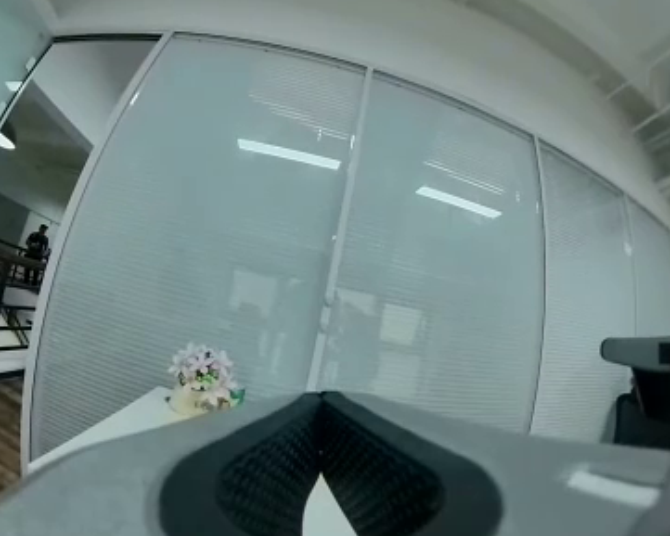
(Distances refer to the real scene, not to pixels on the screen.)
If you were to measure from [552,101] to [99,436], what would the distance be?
113.18 inches

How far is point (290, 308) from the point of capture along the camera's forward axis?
100.9 centimetres

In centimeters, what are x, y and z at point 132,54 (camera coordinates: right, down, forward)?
(-113.6, -120.9, 110.9)

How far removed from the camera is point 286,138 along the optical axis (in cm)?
111.3

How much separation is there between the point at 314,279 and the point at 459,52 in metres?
1.733

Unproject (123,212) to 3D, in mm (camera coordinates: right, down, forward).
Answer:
(-836, -217, 926)

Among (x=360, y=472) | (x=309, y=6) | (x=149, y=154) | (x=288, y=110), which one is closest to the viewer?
(x=360, y=472)

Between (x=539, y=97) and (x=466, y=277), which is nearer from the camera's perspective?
(x=466, y=277)

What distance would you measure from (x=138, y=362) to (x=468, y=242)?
1.437 meters

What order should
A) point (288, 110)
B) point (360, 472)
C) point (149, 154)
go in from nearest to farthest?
point (360, 472)
point (149, 154)
point (288, 110)

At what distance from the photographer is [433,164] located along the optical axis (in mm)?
1234

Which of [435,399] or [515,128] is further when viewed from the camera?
[515,128]

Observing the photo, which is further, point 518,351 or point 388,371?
point 518,351

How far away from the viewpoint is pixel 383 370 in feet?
3.368

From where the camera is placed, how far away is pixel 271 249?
3.375ft

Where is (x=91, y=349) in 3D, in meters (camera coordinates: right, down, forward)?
(-0.909, 0.318, 0.823)

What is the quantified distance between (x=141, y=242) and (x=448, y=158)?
1401mm

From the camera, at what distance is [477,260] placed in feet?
3.905

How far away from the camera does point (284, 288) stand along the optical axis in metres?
1.017

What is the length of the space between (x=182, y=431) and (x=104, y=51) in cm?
212.6

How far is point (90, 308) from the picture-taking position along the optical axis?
33.26 inches

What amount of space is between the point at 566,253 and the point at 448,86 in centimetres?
116.2

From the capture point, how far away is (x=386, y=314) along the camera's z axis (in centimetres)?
106.6
